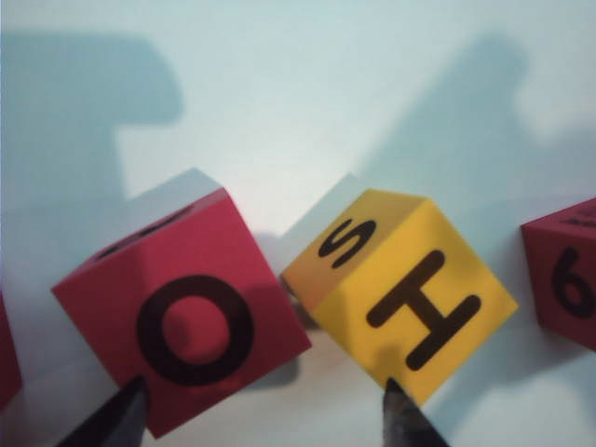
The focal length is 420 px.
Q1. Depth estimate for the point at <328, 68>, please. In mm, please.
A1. I'd estimate 165 mm.

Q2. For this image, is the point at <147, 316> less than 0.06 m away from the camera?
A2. No

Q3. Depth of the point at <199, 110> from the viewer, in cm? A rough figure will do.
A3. It's 16 cm away.

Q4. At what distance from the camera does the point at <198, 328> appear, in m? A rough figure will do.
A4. About 0.12 m.

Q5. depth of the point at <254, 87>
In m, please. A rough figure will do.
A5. The point at <254, 87> sits about 0.16 m away.

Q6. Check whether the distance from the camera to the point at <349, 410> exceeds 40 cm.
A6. No

